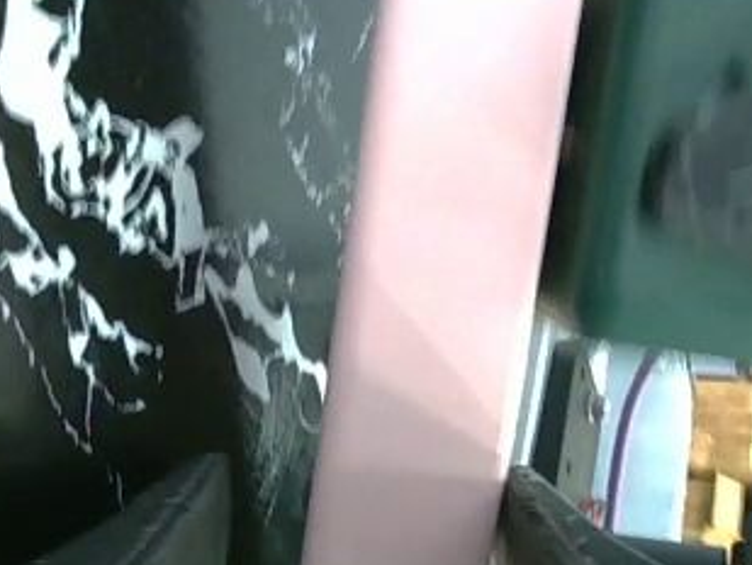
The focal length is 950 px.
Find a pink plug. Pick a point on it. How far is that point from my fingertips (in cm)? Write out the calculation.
Where the fingertips would meet: at (351, 488), depth ≈ 14.9 cm
Pink plug: at (434, 332), depth ≈ 11.8 cm
Forward = object depth - fingertip depth = 11.8 - 14.9 = -3.1 cm
Right of the fingertips ≈ 1.1 cm
Down from the fingertips ≈ -2.3 cm
Total distance = √(forward² + right² + down²) = √((-3.1)² + 1.1² + (-2.3)²) = 4.0 cm
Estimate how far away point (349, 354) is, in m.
0.12
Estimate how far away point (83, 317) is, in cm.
12.7
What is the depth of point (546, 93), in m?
0.11
